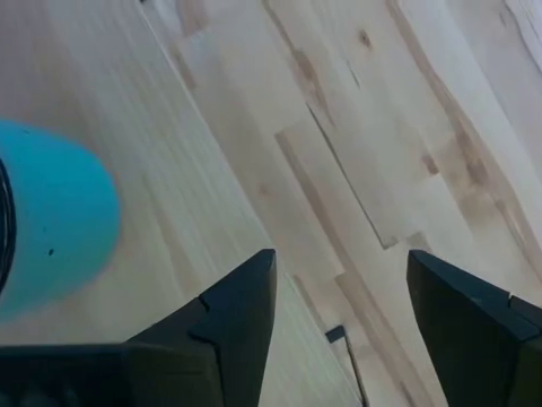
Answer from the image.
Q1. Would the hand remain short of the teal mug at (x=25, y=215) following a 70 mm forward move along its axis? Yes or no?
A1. No

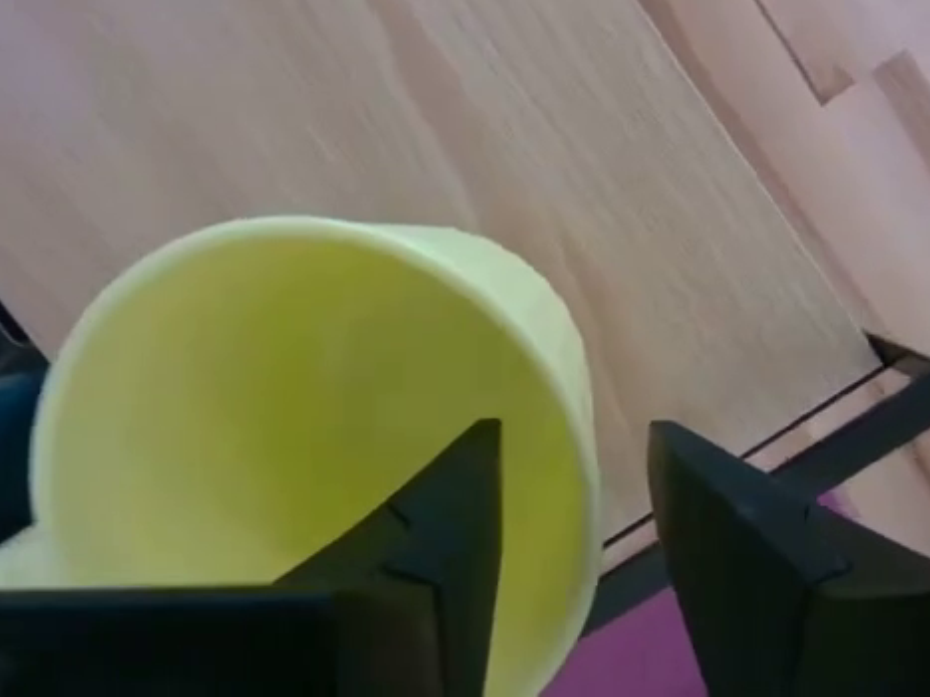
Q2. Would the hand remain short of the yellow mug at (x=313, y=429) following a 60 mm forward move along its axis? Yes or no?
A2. No

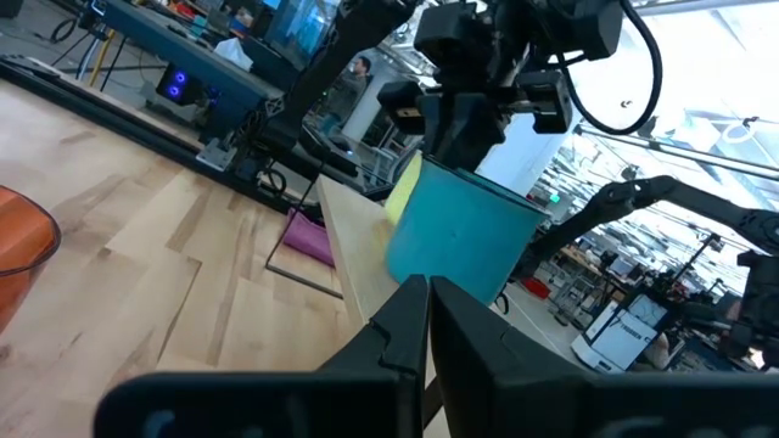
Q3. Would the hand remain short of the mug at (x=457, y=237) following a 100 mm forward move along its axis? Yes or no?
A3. Yes

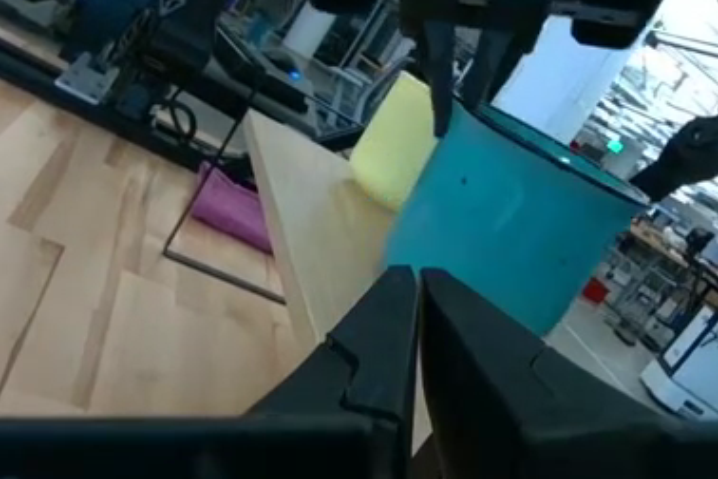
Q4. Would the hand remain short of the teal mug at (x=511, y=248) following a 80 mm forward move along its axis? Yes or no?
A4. Yes

